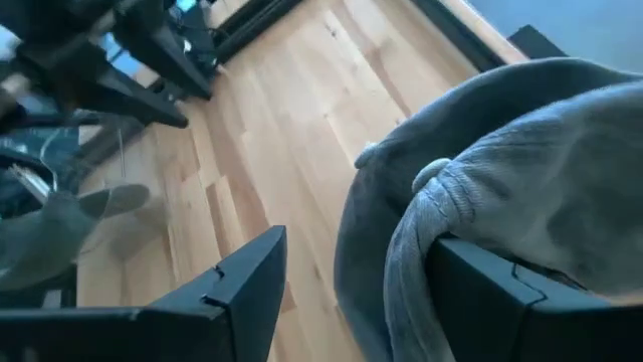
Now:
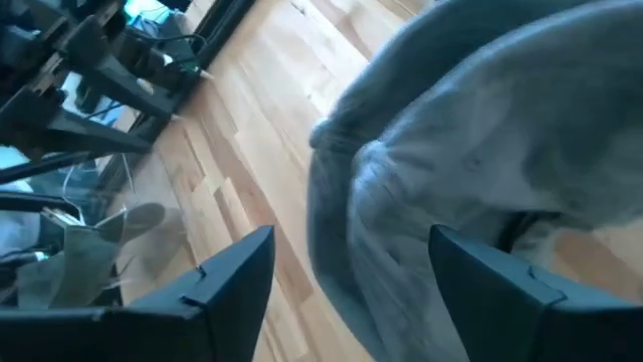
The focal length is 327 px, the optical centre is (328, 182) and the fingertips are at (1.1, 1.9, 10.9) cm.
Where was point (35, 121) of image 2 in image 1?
[89, 73]
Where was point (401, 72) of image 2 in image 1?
[460, 116]
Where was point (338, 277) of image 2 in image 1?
[355, 297]
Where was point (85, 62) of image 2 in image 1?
[144, 28]
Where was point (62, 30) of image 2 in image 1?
out of view
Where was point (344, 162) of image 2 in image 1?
[380, 189]
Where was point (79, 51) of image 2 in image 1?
[142, 16]
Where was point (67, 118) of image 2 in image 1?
[115, 76]
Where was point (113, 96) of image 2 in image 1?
[153, 67]
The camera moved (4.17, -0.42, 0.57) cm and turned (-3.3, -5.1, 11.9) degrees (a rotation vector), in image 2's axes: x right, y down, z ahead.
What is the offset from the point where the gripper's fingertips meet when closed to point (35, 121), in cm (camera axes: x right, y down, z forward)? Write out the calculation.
Same point in image 1: (89, 73)
Lens distortion: small
Without the rotation = (89, 73) rotated by (3.3, 5.1, -11.9) degrees = (110, 106)
Shift in x = 110 - 35 = 75 px
Pixels from centre = 110 - 328 = -218 px
Depth = (focal length · move right - pixels from centre · move ahead) / shift = (327 · 4.17 - (-218) · 0.57) / 75 = (1363.59 - (-124.26)) / 75 = 1487.85 / 75 = 19.8 cm
Right of the camera ≈ -18.0 cm
Down from the camera ≈ -3.7 cm
Offset = (right, down, depth) - fingertips = (-18.0, -3.7, 19.8) - (1.1, 1.9, 10.9) = (-19.1, -5.6, 8.9) cm
Between the fingers? no
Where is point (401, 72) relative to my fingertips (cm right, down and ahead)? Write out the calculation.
Same point in image 1: (460, 116)
Lens distortion: small
Without the rotation = (460, 116) rotated by (3.3, 5.1, -11.9) degrees = (478, 63)
Shift in x = 478 - 401 = 77 px
Pixels from centre = 478 - 328 = 150 px
Depth = (focal length · move right - pixels from centre · move ahead) / shift = (327 · 4.17 - 150 · 0.57) / 77 = (1363.59 - 85.5) / 77 = 1278.09 / 77 = 16.6 cm
Right of the camera = (x - centre x) · depth / focal length = (401 - 328) · 16.6 / 327 = 3.7 cm
Down from the camera = (y - centre y) · depth / focal length = (72 - 182) · 16.6 / 327 = -5.6 cm
Offset = (right, down, depth) - fingertips = (3.7, -5.6, 16.6) - (1.1, 1.9, 10.9) = (2.6, -7.5, 5.7) cm
Between the fingers? no
